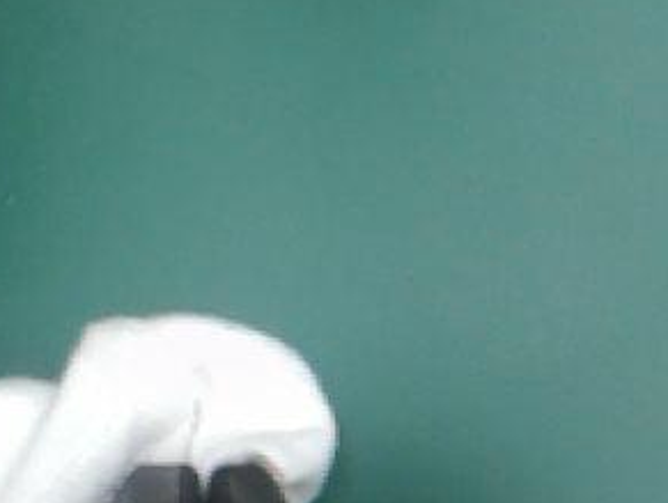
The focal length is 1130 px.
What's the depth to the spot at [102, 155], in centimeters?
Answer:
14.2
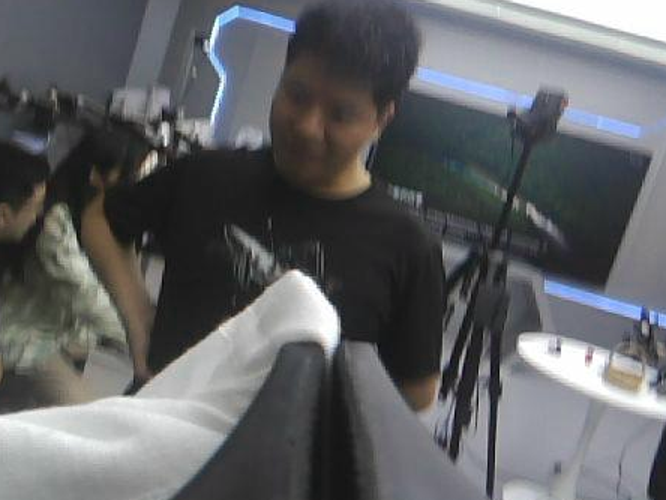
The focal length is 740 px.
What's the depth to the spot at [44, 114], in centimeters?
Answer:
336.2
